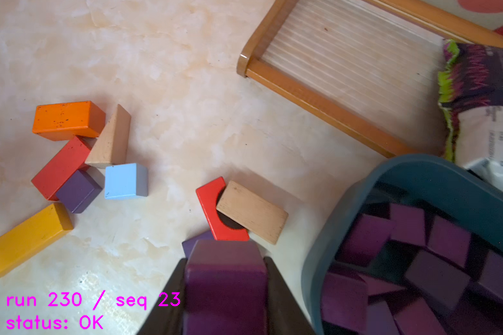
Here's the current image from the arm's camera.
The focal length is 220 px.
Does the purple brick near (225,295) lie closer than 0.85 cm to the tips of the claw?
Nope

